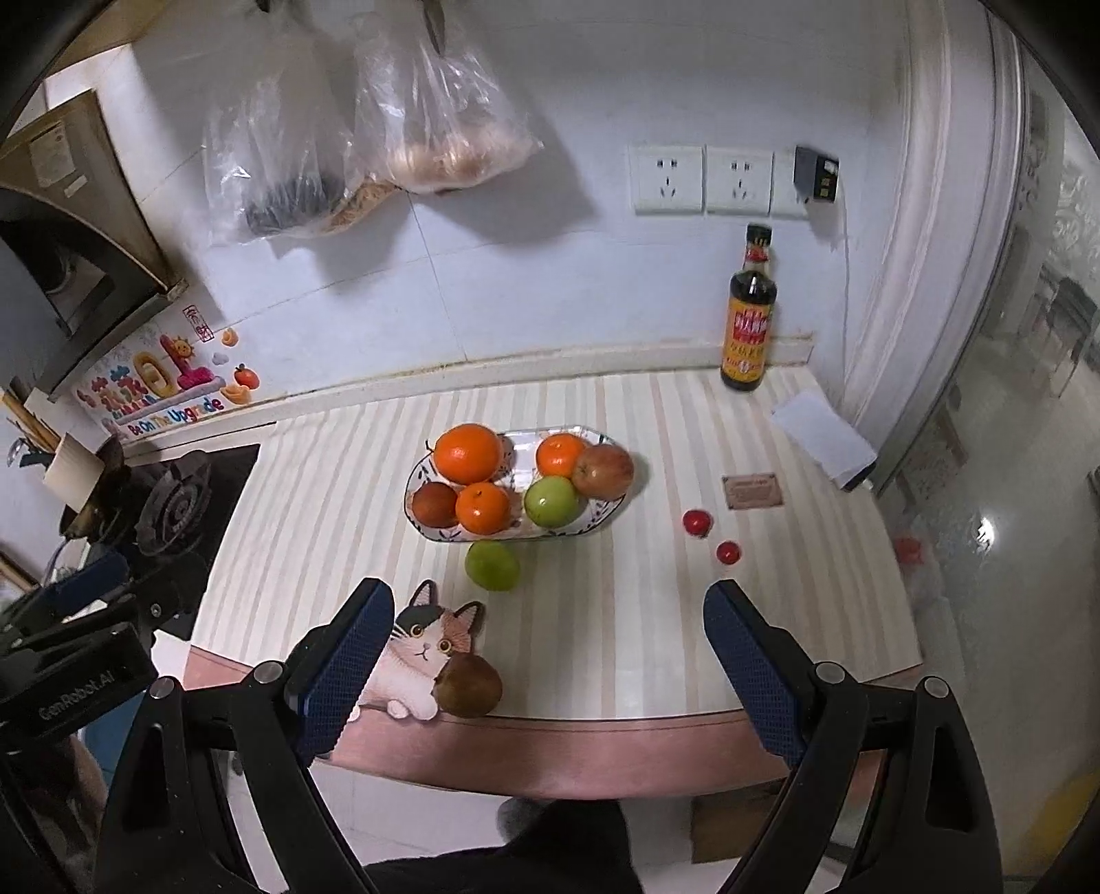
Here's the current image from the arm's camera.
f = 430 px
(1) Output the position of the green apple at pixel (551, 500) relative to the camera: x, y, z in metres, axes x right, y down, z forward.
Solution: (0.005, 0.034, 0.441)
